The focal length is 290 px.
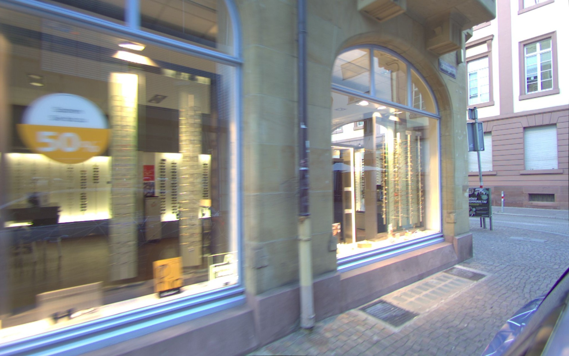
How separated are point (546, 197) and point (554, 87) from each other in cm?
525

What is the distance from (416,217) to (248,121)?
418 cm

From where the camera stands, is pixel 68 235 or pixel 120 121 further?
pixel 68 235

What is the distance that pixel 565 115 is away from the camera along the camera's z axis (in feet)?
46.2

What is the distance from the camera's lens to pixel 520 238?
7342 mm

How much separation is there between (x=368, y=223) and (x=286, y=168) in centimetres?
676

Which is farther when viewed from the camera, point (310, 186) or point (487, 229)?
point (487, 229)

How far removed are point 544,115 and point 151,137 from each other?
18.1 metres

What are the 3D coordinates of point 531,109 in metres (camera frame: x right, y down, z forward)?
(12.84, -3.23, 15.04)

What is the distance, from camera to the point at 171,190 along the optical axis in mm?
8065

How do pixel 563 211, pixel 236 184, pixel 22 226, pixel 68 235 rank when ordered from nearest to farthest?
pixel 236 184
pixel 22 226
pixel 68 235
pixel 563 211

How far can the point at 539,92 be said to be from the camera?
14.8 meters

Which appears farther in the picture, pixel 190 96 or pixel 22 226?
pixel 22 226

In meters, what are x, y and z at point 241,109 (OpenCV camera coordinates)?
(-0.38, -0.60, 2.83)

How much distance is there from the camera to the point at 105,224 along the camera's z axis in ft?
28.1

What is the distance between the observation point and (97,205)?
8.63 m

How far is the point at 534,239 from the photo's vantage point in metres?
7.12

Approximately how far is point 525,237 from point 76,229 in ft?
38.7

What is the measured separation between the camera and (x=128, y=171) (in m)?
2.55

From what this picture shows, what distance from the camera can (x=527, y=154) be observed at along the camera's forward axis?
50.1 feet

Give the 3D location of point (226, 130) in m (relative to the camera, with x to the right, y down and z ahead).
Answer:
(-0.54, -0.42, 2.91)

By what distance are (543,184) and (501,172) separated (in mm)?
1855

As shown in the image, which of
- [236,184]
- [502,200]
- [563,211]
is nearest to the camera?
[236,184]
